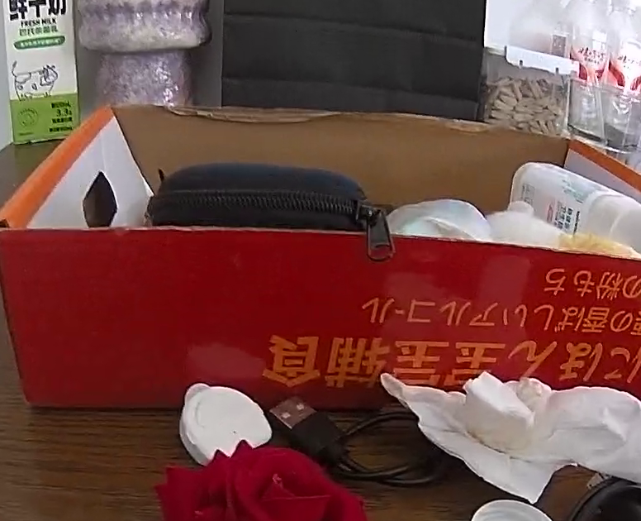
As the crow flies, the surface at x=170, y=21 to the surface at x=101, y=293 is 444 millimeters.
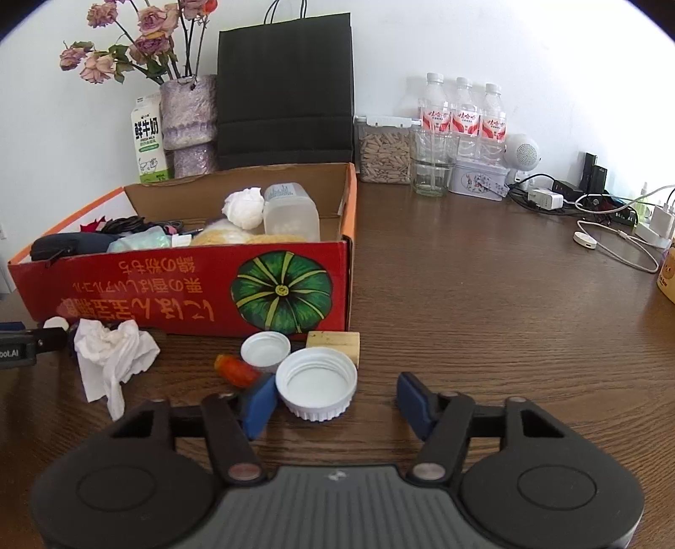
As the crow flies, the surface at x=290, y=61 to the surface at x=126, y=110 is 478 millimeters.
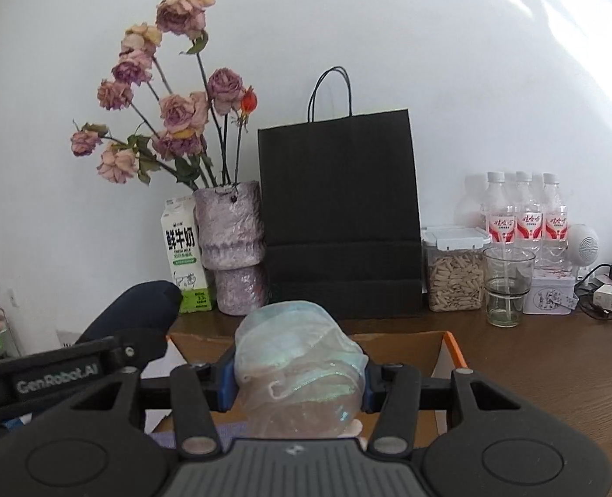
As the crow flies, the surface at x=300, y=246 to the surface at x=244, y=157 is 229 millimeters.
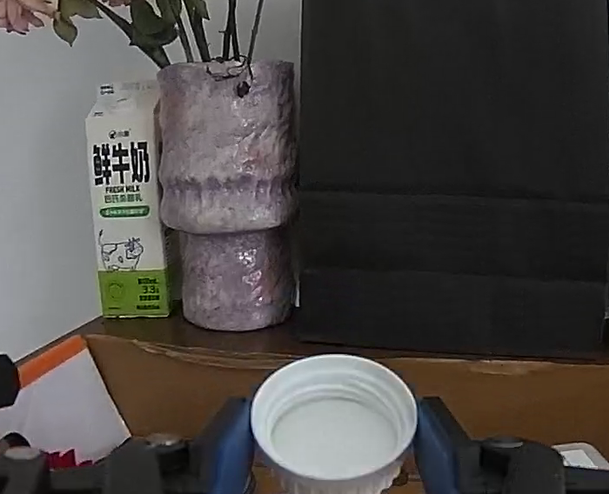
As the crow flies, the surface at x=532, y=150 to the surface at x=250, y=78 is 234 millimeters.
